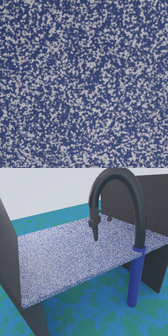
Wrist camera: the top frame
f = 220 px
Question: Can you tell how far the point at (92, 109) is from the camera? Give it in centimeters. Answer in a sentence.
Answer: The z-distance from the camera to the point at (92, 109) is 22.4cm.

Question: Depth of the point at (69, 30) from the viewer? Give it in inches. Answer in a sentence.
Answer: The estimated depth of the point at (69, 30) from the camera is 8.7in.

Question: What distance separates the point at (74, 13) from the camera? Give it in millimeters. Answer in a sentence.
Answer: Relative to the camera, the point at (74, 13) sits at a depth of 220mm.

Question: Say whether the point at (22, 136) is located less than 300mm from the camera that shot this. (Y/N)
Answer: Y

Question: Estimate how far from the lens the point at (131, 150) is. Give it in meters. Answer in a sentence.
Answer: The z-distance from the camera to the point at (131, 150) is 0.225m.

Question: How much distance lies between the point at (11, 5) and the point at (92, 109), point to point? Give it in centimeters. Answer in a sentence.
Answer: The vector from the point at (11, 5) to the point at (92, 109) has a length of 13.0cm.

